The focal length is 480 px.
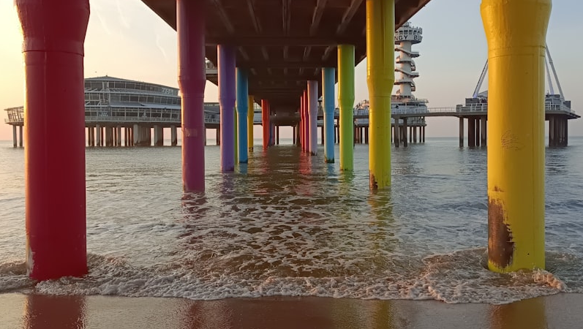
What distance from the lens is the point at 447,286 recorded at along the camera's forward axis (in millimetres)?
4316

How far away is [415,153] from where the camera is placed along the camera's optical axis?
154 feet

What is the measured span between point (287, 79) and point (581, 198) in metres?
25.2

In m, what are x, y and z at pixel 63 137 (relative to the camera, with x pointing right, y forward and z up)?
(-2.18, 4.63, 0.26)

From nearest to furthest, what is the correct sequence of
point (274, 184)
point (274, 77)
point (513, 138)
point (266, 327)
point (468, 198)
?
point (266, 327) < point (513, 138) < point (468, 198) < point (274, 184) < point (274, 77)

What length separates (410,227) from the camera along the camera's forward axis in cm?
774

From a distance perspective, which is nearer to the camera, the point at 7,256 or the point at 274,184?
the point at 7,256

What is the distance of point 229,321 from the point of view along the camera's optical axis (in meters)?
3.51

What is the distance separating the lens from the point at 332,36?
20006mm

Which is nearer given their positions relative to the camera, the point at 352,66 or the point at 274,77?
the point at 352,66

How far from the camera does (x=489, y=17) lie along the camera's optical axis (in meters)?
4.57

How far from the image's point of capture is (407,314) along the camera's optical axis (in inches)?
142

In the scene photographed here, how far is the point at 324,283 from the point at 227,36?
16916 millimetres

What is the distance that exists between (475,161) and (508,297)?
2919 cm

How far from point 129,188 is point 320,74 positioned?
68.9 ft

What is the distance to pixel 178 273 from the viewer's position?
4.98m

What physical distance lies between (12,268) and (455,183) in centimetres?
1380

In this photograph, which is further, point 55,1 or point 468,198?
point 468,198

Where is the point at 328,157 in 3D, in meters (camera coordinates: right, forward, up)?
(2.13, 27.65, 0.40)

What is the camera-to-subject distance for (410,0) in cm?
1481

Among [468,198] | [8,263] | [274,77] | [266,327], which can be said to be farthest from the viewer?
[274,77]

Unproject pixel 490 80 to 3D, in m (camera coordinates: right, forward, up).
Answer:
(1.94, 4.60, 0.82)

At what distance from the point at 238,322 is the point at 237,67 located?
84.6 ft
